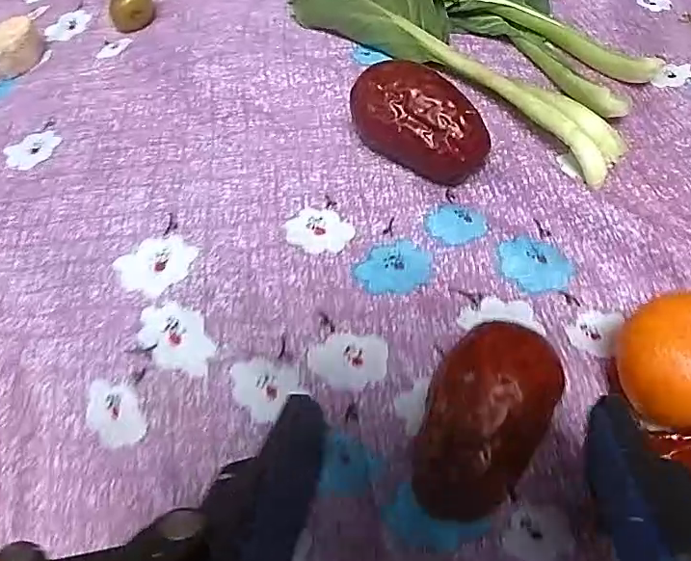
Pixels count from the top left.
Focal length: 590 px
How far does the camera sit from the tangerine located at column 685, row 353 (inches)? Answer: 4.8 in
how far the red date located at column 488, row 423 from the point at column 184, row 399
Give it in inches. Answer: 3.2 in
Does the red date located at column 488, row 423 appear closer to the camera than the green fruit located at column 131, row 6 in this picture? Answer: yes
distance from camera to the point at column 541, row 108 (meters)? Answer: 0.197 m
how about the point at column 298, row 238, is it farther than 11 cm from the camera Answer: yes
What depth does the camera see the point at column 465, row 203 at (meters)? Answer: 0.188 m
